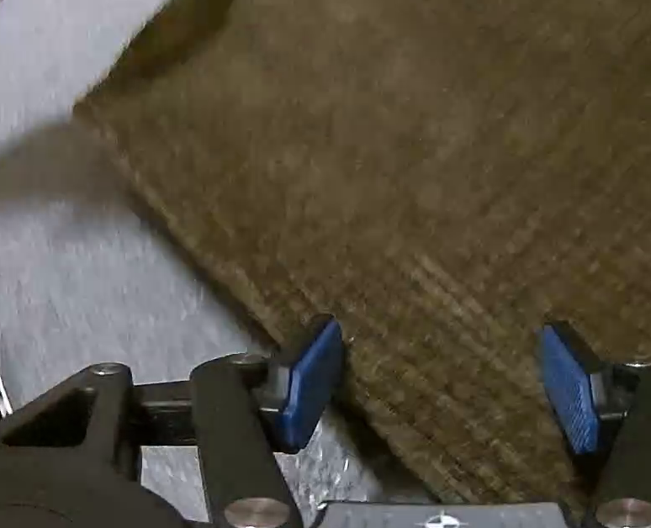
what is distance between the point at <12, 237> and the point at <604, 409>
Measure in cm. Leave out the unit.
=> 38.1
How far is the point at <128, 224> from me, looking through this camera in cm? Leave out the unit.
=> 33.9
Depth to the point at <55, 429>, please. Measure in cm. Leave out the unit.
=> 8.7
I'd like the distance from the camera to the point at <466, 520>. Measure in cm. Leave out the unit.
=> 6.1
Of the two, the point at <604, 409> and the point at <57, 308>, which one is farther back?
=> point at <57, 308>
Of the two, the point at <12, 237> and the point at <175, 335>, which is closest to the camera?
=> point at <175, 335>
